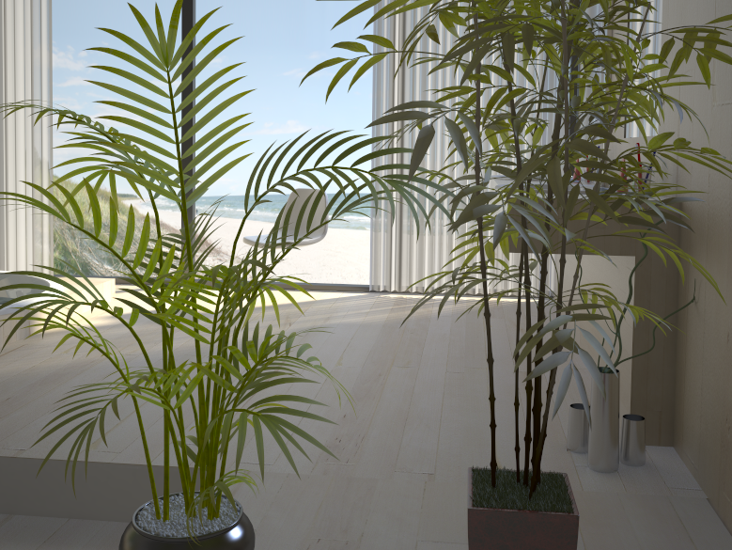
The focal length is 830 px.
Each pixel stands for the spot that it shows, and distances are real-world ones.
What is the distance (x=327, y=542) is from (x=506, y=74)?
3.89 ft

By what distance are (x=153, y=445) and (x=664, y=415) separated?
159 centimetres

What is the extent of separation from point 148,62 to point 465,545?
14092 mm

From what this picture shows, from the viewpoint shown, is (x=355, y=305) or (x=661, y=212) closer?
(x=661, y=212)

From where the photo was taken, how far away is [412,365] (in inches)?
142

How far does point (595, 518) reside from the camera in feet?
7.07

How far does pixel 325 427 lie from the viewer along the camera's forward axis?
9.23 feet

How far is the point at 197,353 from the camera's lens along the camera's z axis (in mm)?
1595

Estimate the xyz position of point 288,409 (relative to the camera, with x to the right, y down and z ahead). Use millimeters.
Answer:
(-139, 240, 1531)

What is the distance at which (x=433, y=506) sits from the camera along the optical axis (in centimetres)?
222

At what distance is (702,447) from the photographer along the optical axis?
234 centimetres

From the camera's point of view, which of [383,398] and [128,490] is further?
[383,398]

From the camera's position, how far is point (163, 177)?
151cm

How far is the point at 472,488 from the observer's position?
166cm

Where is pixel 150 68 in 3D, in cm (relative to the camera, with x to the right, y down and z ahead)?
(-36, -35, 137)

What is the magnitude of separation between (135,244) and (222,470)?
46.2 feet

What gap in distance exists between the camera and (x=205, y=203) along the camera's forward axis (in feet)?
50.6

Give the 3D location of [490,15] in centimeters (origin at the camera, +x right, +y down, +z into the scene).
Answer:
(21, -44, 137)

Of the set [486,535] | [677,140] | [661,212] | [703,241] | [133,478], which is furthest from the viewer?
[133,478]

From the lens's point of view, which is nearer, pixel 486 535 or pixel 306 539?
pixel 486 535

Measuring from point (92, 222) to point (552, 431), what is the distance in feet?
43.3

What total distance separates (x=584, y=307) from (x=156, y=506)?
2.91 feet

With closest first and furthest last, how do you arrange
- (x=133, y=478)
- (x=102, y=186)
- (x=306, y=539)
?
(x=306, y=539) < (x=133, y=478) < (x=102, y=186)
